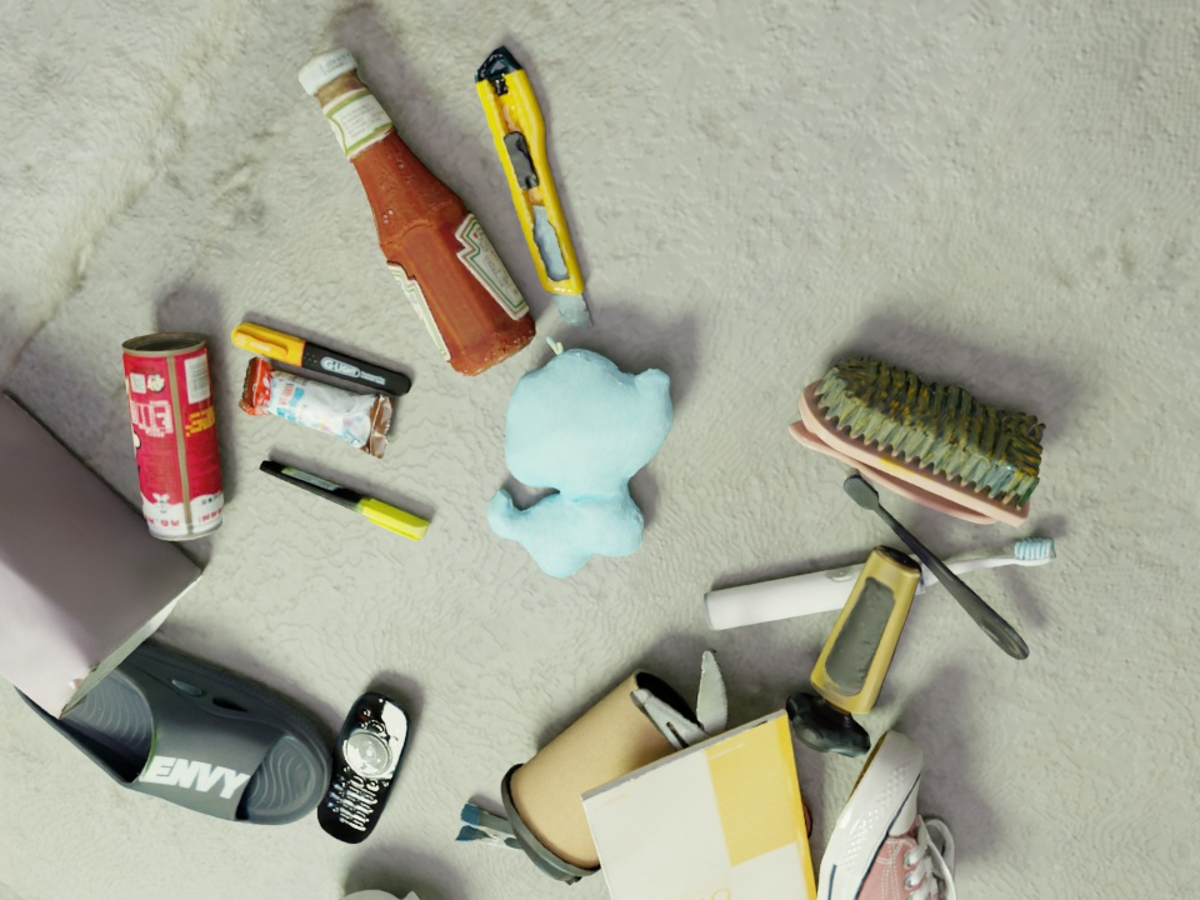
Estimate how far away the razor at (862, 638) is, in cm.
72.1
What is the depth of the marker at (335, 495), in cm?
78.7
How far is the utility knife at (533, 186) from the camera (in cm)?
69.6
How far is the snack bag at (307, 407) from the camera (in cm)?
76.3
